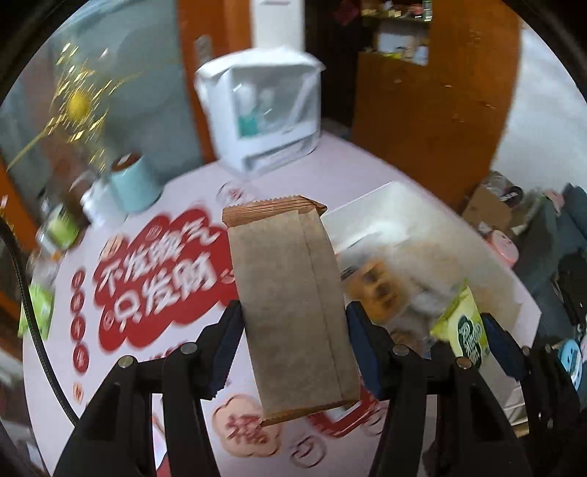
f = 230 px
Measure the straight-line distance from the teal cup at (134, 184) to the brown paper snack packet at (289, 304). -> My estimate is 51.9 centimetres.
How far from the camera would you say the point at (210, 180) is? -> Approximately 55.0 centimetres.
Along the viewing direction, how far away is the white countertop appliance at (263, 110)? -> I'd estimate 44.9 centimetres.
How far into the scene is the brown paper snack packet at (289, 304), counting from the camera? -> Depth: 12.3 centimetres.
